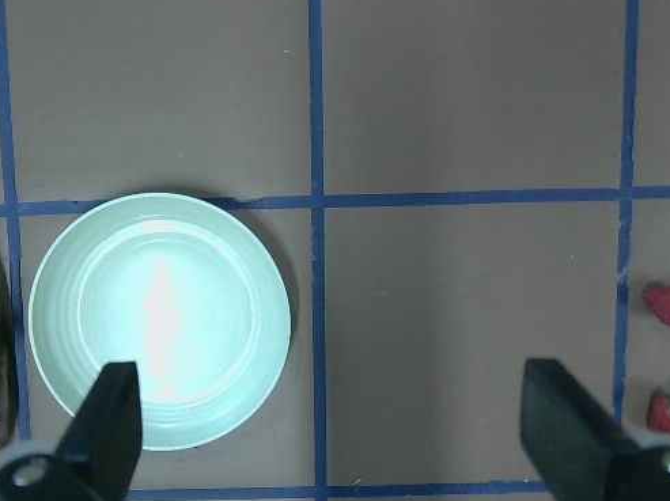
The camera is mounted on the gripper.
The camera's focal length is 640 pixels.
how much distance between gripper fingers and the plate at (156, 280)
A) 35.5 cm
B) 22.3 cm
A
